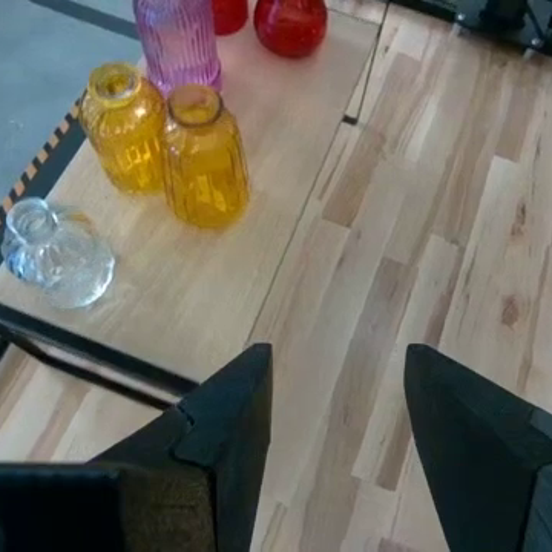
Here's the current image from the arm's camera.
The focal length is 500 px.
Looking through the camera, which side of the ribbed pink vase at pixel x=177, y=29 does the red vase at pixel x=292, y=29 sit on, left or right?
right
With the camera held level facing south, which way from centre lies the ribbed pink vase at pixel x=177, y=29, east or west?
east
